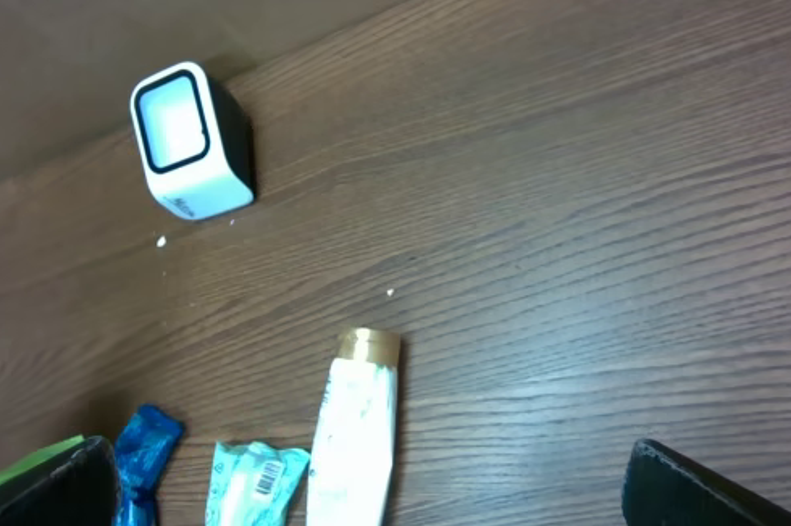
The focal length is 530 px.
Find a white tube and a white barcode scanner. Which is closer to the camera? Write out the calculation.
White tube: pixel (352, 446), depth ≈ 37.4 cm
White barcode scanner: pixel (191, 125), depth ≈ 47.5 cm
Comparison: 37.4 < 47.5
Closer: white tube
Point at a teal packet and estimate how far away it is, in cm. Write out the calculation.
Pixel: (255, 470)
Edges: (206, 501), (286, 513)
Span in the image = √((286 − 206)² + (513 − 501)²) = 81 px
Actual span ≈ 6.5 cm
Depth = focal length × actual span / span in the image = 530 × 6.5 / 81 = 42.5 cm
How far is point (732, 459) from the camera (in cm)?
31.8
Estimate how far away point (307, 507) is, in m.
0.415
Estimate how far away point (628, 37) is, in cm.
41.2
